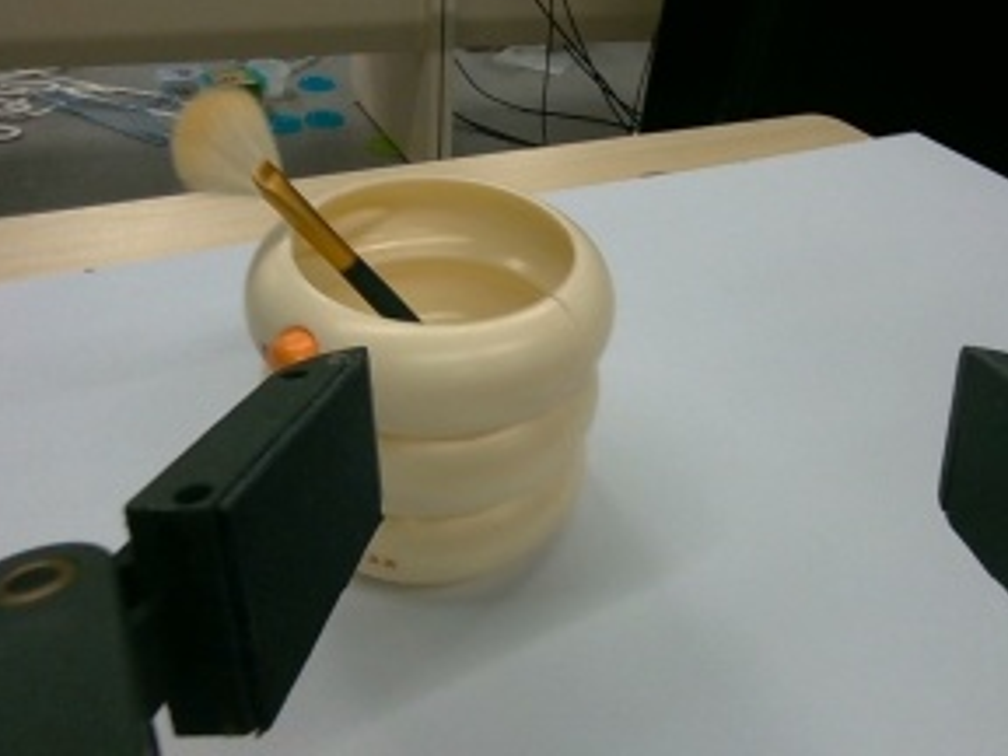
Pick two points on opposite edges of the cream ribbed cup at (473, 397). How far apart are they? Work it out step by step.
Real size: about 12.6 cm
Opposite edges: (375, 184), (541, 543)
Size in the image = sqrt((541 - 375)^2 + (543 - 184)^2) = 396 px
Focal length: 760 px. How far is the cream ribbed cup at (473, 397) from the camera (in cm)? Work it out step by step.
Depth = focal length * real size / size in the image = 760 * 12.6 / 396 = 24.2 cm
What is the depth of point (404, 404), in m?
0.185
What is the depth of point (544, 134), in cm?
206.1
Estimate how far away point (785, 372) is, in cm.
35.2
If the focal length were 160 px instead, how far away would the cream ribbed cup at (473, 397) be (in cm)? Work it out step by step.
Depth = focal length * real size / size in the image = 160 * 12.6 / 396 = 5.1 cm
